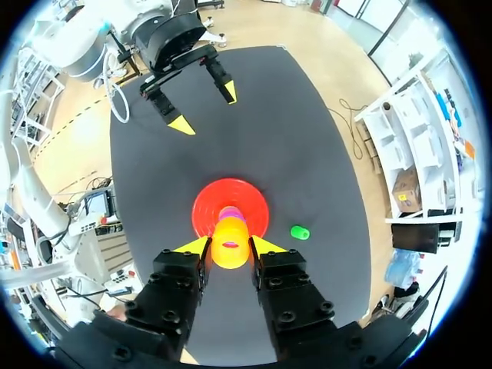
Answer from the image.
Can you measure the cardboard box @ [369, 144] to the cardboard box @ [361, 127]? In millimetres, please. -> 183mm.
